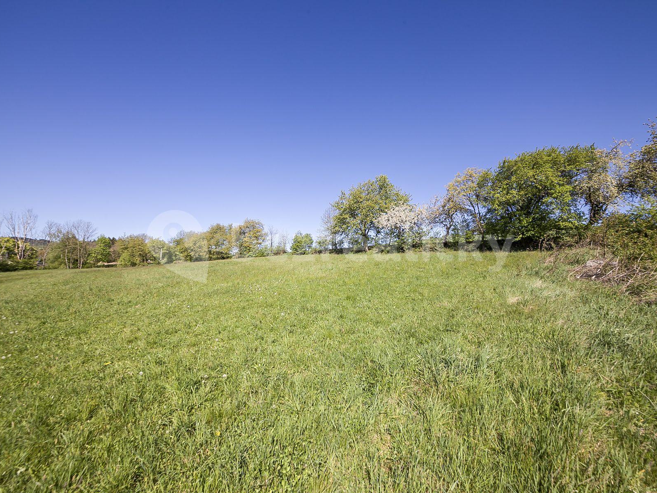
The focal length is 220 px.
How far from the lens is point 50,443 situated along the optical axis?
309cm

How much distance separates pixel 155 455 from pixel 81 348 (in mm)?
6294

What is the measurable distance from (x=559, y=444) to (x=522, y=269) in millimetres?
12307

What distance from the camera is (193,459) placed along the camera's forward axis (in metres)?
2.71

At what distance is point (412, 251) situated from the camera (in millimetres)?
28972

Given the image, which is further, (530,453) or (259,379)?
(259,379)

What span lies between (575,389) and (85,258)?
93971 mm

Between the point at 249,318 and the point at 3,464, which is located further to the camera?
the point at 249,318

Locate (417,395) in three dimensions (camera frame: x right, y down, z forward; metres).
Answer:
(1.45, 2.44, 3.63)

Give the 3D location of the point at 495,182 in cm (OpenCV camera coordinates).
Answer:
(2457, -932, 3279)

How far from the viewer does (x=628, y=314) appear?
5.27m

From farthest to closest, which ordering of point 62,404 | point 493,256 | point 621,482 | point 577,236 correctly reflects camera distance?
1. point 493,256
2. point 577,236
3. point 62,404
4. point 621,482

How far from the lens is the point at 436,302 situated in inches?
326

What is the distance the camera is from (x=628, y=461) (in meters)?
2.26

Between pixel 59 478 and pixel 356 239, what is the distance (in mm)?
47127

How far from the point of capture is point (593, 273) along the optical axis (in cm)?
815

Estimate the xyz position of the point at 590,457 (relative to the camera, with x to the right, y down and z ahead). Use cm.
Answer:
(278, 224, 235)

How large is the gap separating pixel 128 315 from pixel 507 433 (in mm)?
13043

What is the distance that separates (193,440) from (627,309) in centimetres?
964

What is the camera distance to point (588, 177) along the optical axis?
2534 centimetres

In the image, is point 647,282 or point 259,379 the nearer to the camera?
point 259,379

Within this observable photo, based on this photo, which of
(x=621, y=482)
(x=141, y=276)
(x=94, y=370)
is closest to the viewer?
(x=621, y=482)

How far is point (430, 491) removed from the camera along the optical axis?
2.23 m
